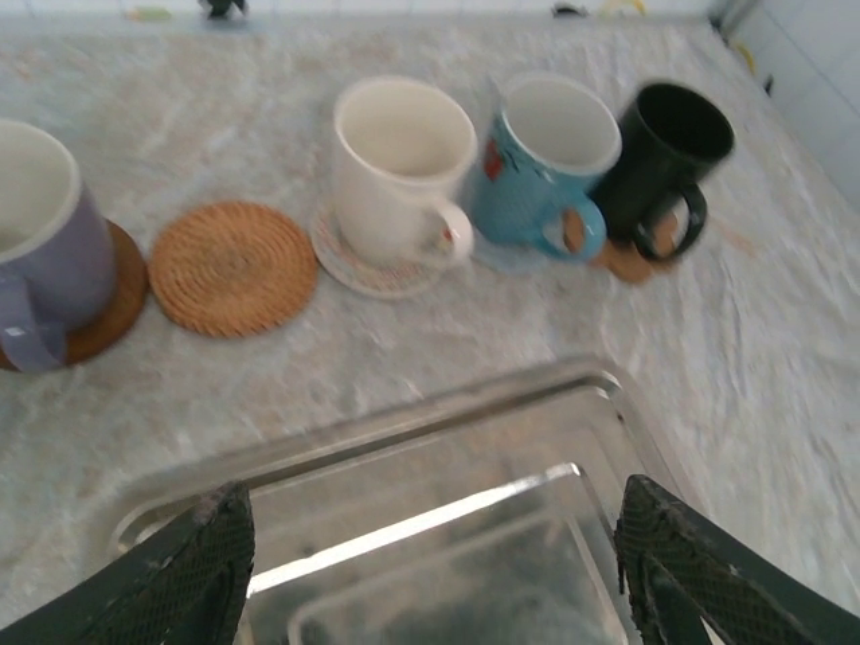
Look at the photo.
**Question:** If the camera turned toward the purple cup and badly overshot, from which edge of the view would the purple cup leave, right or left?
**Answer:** right

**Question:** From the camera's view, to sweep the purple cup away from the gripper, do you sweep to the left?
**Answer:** yes

